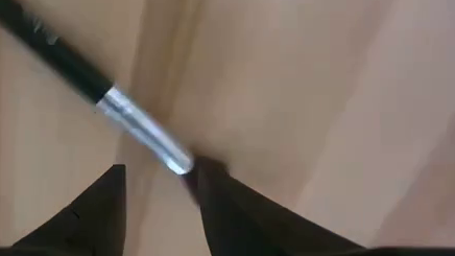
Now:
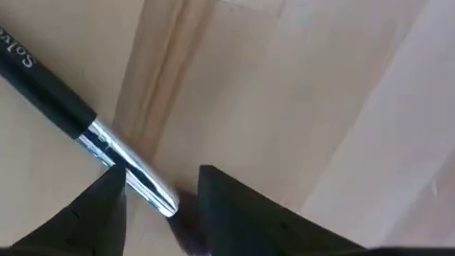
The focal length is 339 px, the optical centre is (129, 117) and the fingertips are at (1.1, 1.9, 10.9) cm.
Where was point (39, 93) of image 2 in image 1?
[63, 66]
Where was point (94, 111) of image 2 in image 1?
[111, 81]
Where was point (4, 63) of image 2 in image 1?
[31, 44]
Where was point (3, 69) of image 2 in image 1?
[33, 48]
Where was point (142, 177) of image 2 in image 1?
[158, 138]
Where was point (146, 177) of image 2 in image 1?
[162, 138]
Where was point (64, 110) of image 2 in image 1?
[85, 79]
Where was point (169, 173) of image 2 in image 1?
[184, 138]
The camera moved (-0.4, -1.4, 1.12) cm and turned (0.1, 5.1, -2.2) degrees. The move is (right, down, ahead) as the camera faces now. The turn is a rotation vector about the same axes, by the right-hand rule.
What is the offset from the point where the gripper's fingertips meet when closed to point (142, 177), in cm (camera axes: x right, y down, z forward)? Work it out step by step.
In image 1: (158, 138)
Lens distortion: small
With the camera's turn undone = (158, 138) rotated by (-0.1, -5.1, 2.2) degrees = (127, 139)
Disparity in y = 139 − 177 = -38 px
Pixels from centre = 139 − 117 = 22 px
Depth = (focal length × move down − pixels from centre × move ahead) ÷ disparity = (339 × (-1.4) − 22 × 1.12) ÷ (-38) = (-474.6 − 24.64) ÷ (-38) = -499.24 ÷ (-38) = 13.1 cm
Right of the camera = (x − centre x) × depth ÷ focal length = (142 − 129) × 13.1 ÷ 339 = 0.5 cm
Down from the camera = (y − centre y) × depth ÷ focal length = (177 − 117) × 13.1 ÷ 339 = 2.3 cm
From the fingertips = (right, down, depth) − fingertips = (0.5, 2.3, 13.1) − (1.1, 1.9, 10.9) = (-0.6, 0.4, 2.2) cm
Is that point where the fingertips would close? no
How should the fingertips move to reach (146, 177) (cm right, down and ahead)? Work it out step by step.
In image 1: (162, 138)
Lens distortion: small
With the camera's turn undone = (162, 138) rotated by (-0.1, -5.1, 2.2) degrees = (131, 139)
Disparity in y = 139 − 177 = -38 px
Pixels from centre = 139 − 117 = 22 px
Depth = (focal length × move down − pixels from centre × move ahead) ÷ disparity = (339 × (-1.4) − 22 × 1.12) ÷ (-38) = (-474.6 − 24.64) ÷ (-38) = -499.24 ÷ (-38) = 13.1 cm
Right of the camera = (x − centre x) × depth ÷ focal length = (146 − 129) × 13.1 ÷ 339 = 0.7 cm
Down from the camera = (y − centre y) × depth ÷ focal length = (177 − 117) × 13.1 ÷ 339 = 2.3 cm
From the fingertips = (right, down, depth) − fingertips = (0.7, 2.3, 13.1) − (1.1, 1.9, 10.9) = (-0.4, 0.4, 2.2) cm
Is that point where the fingertips would close? no
